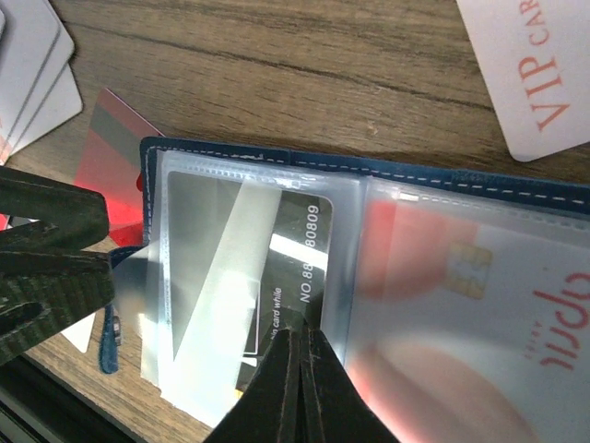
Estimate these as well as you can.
Suppose the planner mirrors the frame horizontally. Which side, left or right, holds the white VIP card @ (535, 75)? Return JSON.
Answer:
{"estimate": "left"}
A robot computes the horizontal offset from the red card @ (109, 181) to the white VIP card @ (535, 75) in image pixels, with x increasing rightward. Is that offset positive or negative? Return JSON.
Answer:
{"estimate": "positive"}
In a 180-degree rotated copy of this photo, is the gripper to the right of the red card @ (109, 181)? Return JSON.
Answer:
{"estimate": "no"}
With y pointing up, when moving the mouse from the white VIP card @ (535, 75) to the dark grey credit card @ (297, 244), is the vertical offset positive or negative? Return JSON.
Answer:
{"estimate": "negative"}
Judging sizes from this photo as if everything were the same distance away, would you underestimate or overestimate the size of the red card @ (109, 181) relative to the white VIP card @ (535, 75)? Return JSON.
Answer:
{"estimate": "underestimate"}
If you spun the picture half a turn, which of the dark grey credit card @ (297, 244) or the white VIP card @ (535, 75) would sit lower in the frame? Return JSON.
Answer:
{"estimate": "the white VIP card"}
